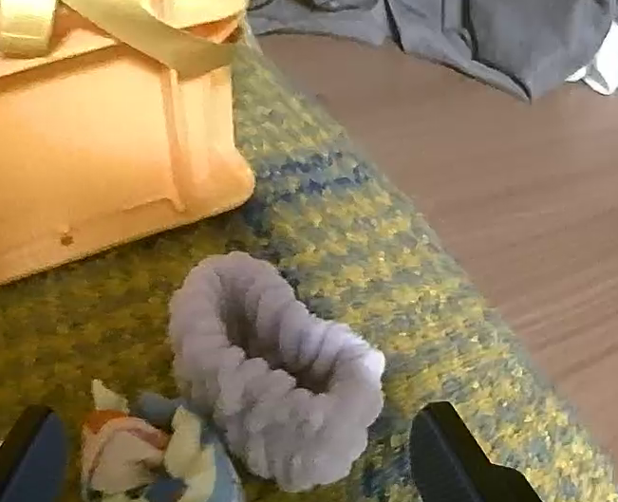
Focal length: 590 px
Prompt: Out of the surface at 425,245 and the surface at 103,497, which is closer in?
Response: the surface at 103,497

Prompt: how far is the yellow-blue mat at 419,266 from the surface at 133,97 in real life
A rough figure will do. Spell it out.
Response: one hundred fifty-four millimetres

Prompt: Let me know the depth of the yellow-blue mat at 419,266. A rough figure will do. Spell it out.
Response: two hundred eighty-one millimetres

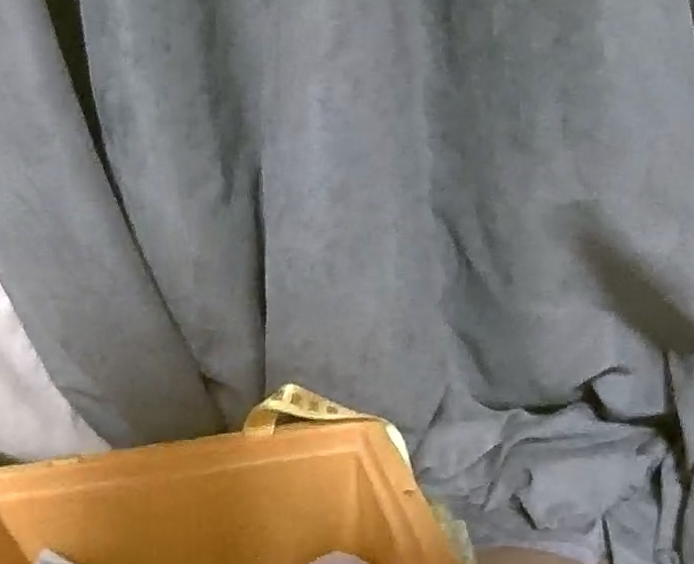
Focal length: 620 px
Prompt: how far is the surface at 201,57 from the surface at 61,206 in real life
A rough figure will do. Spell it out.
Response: one hundred twenty-seven millimetres

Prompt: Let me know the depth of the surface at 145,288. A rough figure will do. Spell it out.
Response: three hundred ninety-eight millimetres

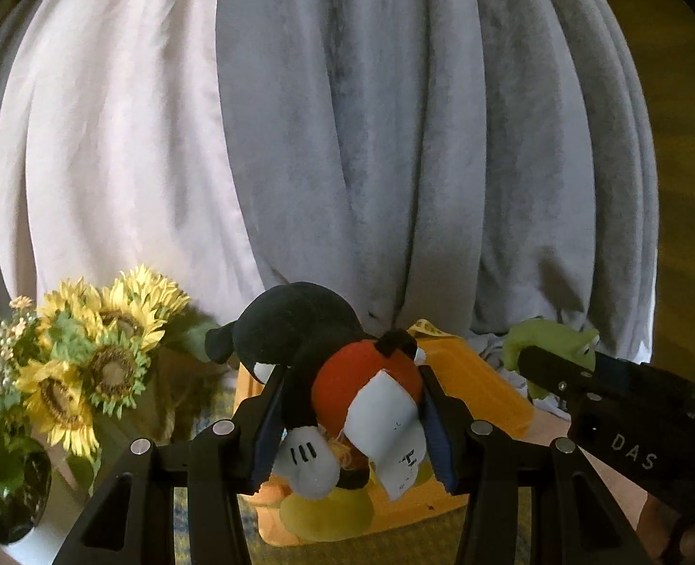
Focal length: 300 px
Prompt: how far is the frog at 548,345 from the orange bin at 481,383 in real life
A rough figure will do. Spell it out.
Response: two hundred two millimetres

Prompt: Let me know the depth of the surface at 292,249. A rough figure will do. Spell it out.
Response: three hundred sixty-eight millimetres

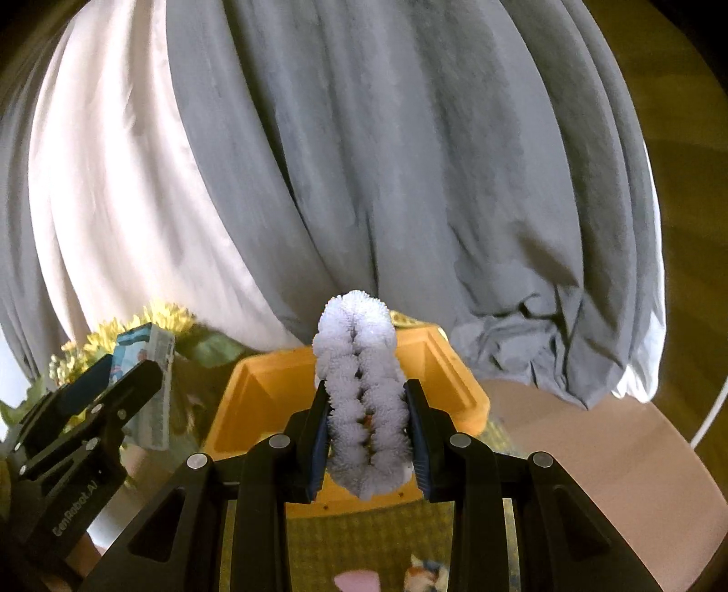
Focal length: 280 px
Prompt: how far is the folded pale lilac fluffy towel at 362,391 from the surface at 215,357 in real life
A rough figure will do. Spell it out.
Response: three hundred seventy millimetres

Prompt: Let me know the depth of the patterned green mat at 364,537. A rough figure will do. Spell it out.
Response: two hundred fifty millimetres

